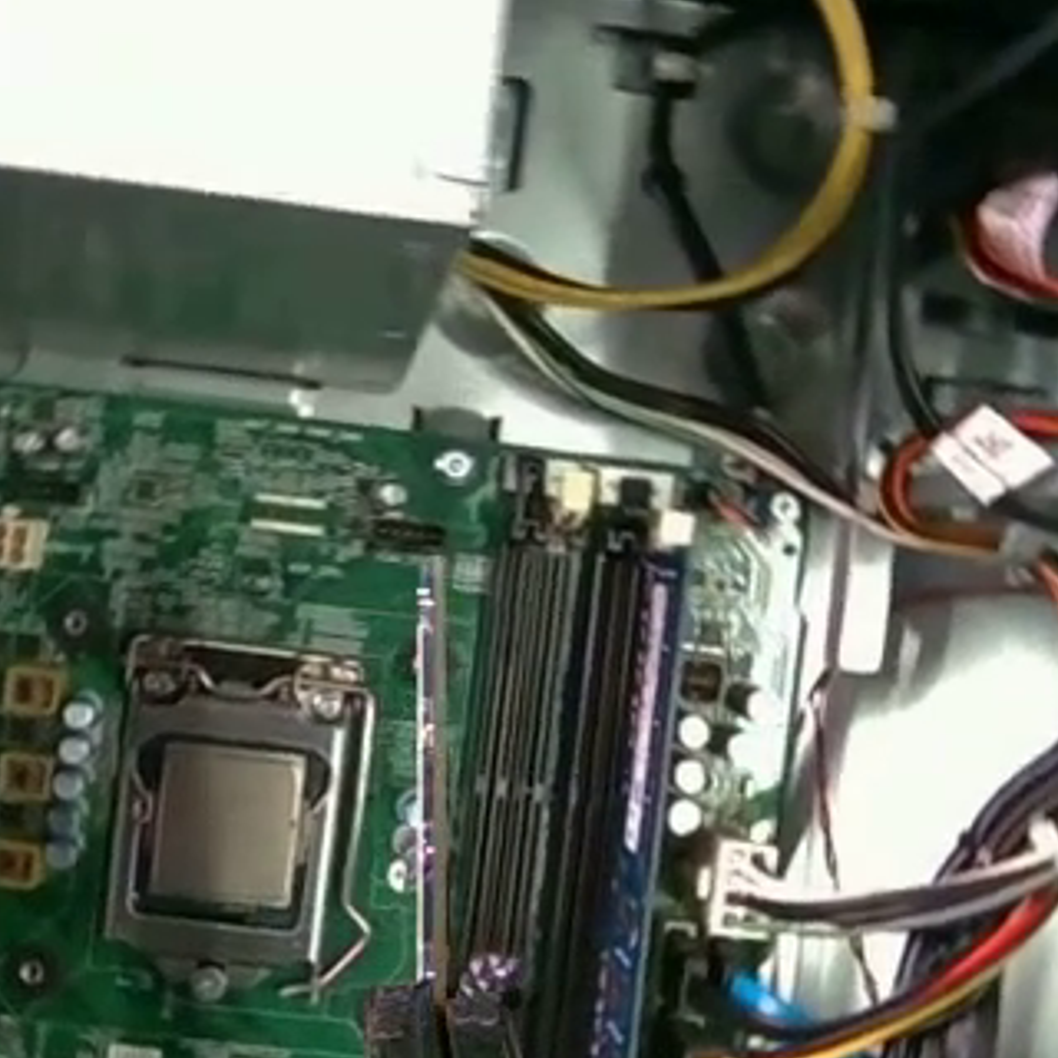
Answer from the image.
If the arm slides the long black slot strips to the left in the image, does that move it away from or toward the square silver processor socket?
toward
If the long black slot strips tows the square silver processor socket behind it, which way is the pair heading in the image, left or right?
right
